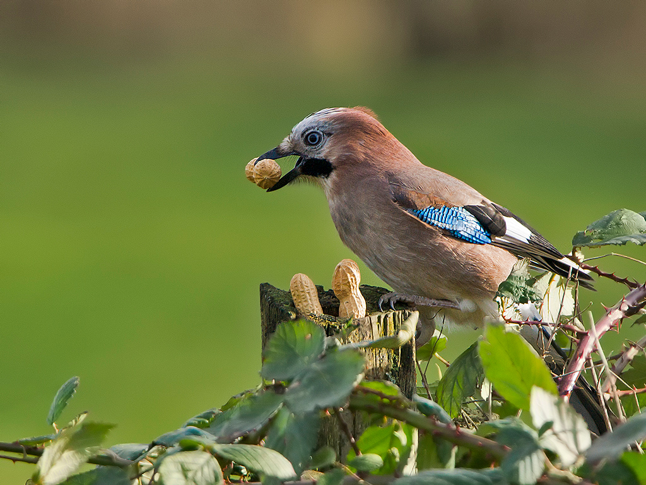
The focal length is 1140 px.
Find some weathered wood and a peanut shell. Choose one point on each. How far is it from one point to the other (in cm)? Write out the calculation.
Weathered wood: at (364, 331), depth ≈ 64.2 cm
Peanut shell: at (305, 295), depth ≈ 69.1 cm
Gap in the image plane ≈ 3.8 cm
Depth gap = 69.1 - 64.2 = 4.9 cm
Distance = sqrt(gap in the image plane^2 + depth gap^2) = sqrt(3.8^2 + 4.9^2) = 6.2 cm
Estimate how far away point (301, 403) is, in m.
0.496
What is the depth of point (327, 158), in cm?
97.4
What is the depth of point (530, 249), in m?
0.912
